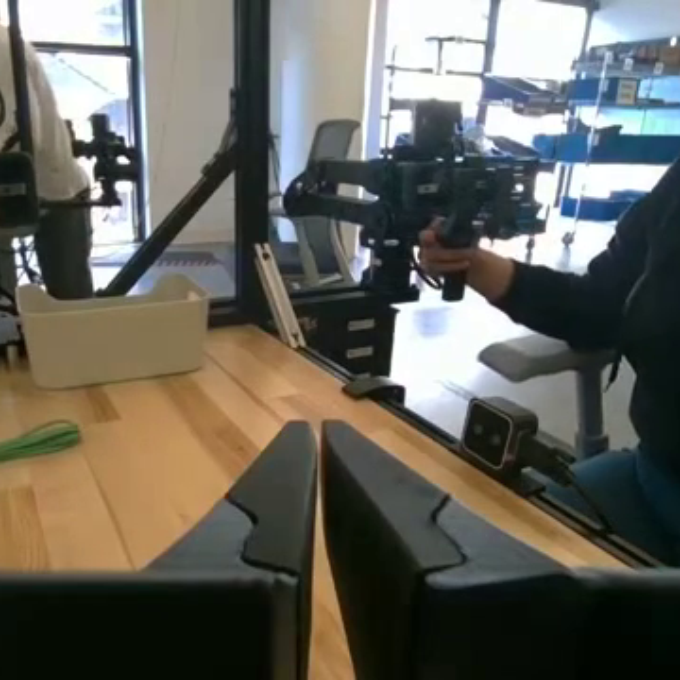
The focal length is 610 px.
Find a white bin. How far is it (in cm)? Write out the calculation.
Location: (101, 340)
Endpoints: (26, 338), (207, 324)
Size in pixels = sqrt((207 - 26)**2 + (338 - 324)**2) = 182 px
True size ~ 18.1 cm
Distance from the camera = focal length * true size / size in pixels = 610 * 18.1 / 182 = 60.7 cm
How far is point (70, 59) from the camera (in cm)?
360.3
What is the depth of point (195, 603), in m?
0.04
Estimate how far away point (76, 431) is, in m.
0.52
